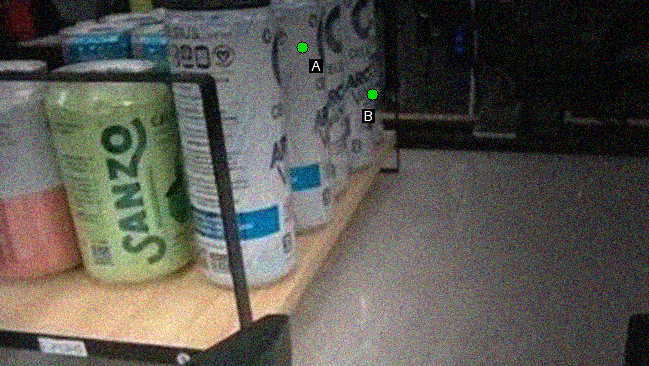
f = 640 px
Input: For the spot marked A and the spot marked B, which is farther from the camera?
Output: The spot marked B.
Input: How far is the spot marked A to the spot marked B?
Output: About 7.4 in.
